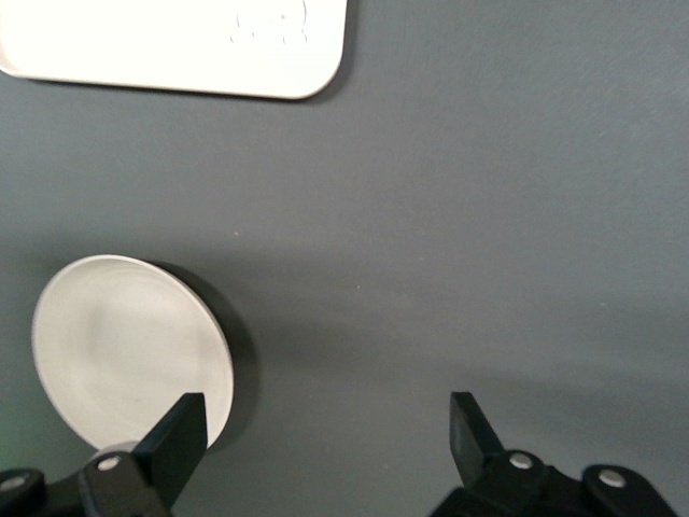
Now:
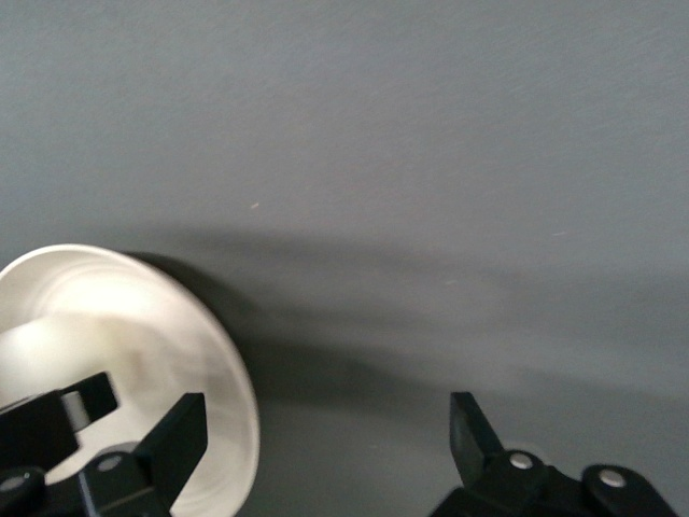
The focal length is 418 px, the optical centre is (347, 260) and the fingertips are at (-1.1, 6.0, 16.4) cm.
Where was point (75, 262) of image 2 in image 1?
[114, 266]
